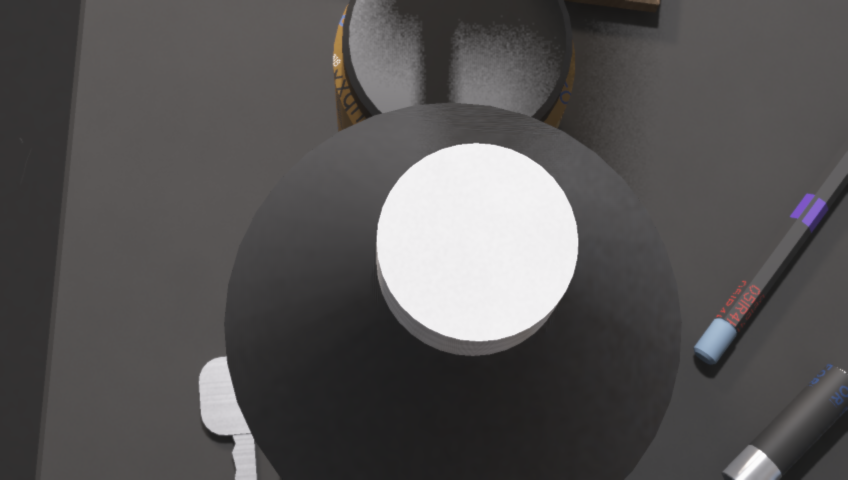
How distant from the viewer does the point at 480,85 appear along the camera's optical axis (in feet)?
1.60

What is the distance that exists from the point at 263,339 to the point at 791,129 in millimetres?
314

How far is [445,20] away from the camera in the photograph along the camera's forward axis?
0.49 m

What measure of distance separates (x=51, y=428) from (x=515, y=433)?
0.30 metres

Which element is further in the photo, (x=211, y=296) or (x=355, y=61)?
(x=211, y=296)

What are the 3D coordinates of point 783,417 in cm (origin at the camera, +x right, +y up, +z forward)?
(11.4, -5.6, 56.2)

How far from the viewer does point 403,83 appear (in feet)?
1.60

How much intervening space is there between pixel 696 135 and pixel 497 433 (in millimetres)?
308

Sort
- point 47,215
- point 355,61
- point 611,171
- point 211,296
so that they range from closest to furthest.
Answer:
1. point 611,171
2. point 355,61
3. point 211,296
4. point 47,215

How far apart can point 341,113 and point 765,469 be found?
0.571ft

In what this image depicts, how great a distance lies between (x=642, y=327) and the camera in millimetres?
322

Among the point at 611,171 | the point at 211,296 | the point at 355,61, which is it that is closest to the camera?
the point at 611,171

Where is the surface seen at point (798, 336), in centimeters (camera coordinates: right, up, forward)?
(12.2, -3.1, 57.9)

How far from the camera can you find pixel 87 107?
1.928ft

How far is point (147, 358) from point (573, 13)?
0.599ft

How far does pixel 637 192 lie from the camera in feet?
1.93

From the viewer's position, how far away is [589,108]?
23.32 inches

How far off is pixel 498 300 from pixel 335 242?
5.0cm

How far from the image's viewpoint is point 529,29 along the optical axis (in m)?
0.49

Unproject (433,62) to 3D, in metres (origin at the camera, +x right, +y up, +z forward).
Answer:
(0.003, 0.049, 0.488)

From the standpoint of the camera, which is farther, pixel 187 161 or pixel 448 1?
pixel 187 161

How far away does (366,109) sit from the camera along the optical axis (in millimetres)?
488

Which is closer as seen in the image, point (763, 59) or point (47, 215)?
point (763, 59)
